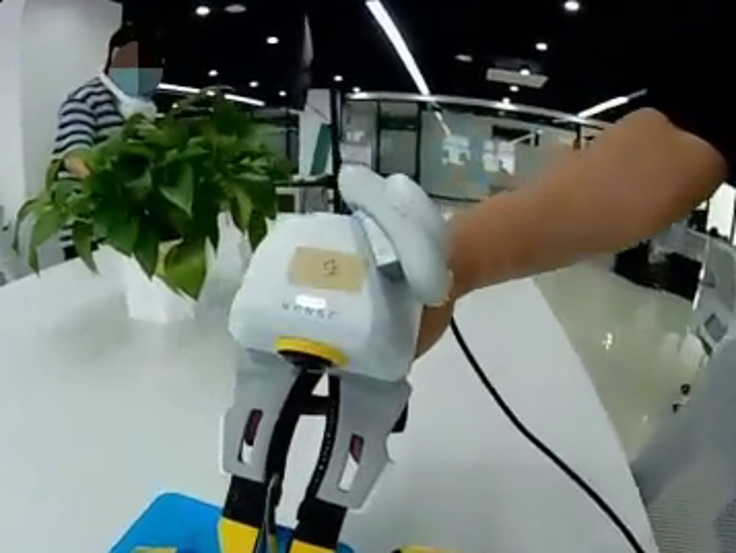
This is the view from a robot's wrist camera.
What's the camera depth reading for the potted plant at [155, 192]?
About 48.1 centimetres.
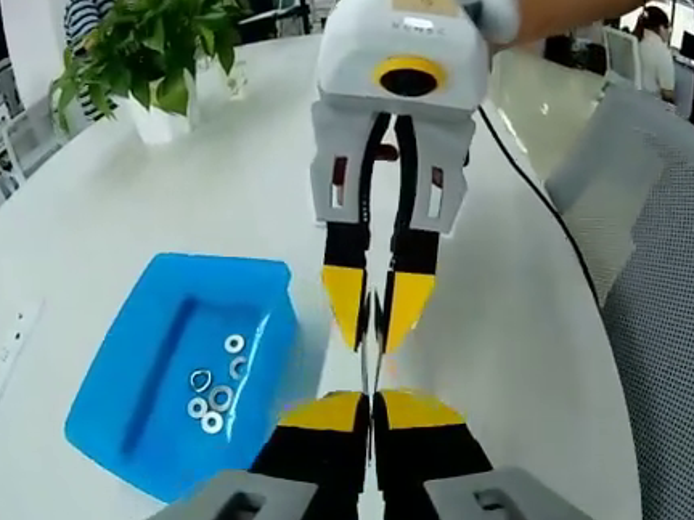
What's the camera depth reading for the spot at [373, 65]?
About 11.0 centimetres.
